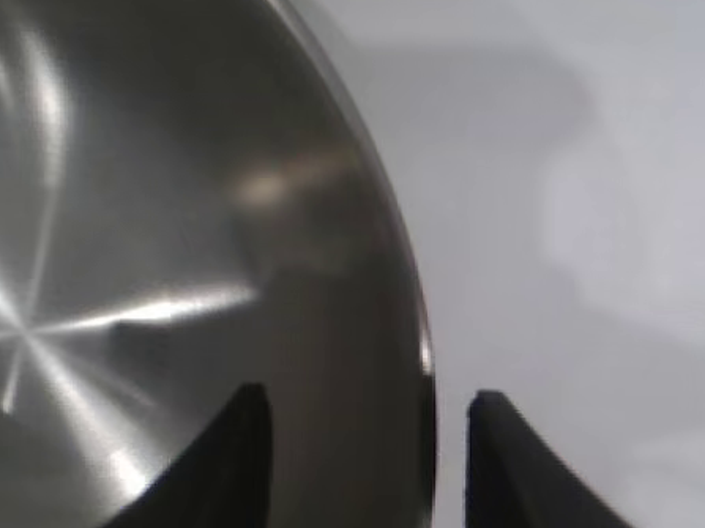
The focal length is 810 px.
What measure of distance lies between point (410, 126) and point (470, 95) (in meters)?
0.018

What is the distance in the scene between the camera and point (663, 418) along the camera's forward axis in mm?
218

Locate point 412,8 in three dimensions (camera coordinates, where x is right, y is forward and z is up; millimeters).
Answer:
(16, 220, 70)

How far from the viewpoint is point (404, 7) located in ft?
0.723

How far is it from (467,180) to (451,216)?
11mm

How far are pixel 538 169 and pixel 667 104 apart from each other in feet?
0.125

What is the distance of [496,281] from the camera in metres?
0.221

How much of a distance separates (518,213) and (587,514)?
5.50 inches

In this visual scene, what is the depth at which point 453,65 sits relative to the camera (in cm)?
22.0

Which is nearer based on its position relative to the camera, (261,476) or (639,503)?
(261,476)

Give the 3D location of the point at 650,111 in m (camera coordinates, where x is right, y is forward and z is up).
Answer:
(0.080, 0.215, 0.041)

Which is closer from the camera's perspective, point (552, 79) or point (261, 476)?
point (261, 476)

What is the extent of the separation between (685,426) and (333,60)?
138mm

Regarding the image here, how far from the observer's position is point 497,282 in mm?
221

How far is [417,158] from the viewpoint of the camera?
22.2 cm

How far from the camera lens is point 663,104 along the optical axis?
0.703 feet

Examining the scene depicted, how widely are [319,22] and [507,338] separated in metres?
0.102

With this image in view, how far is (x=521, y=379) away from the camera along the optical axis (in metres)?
0.222

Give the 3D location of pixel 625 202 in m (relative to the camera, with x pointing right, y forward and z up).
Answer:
(0.074, 0.217, 0.017)

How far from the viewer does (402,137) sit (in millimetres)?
222
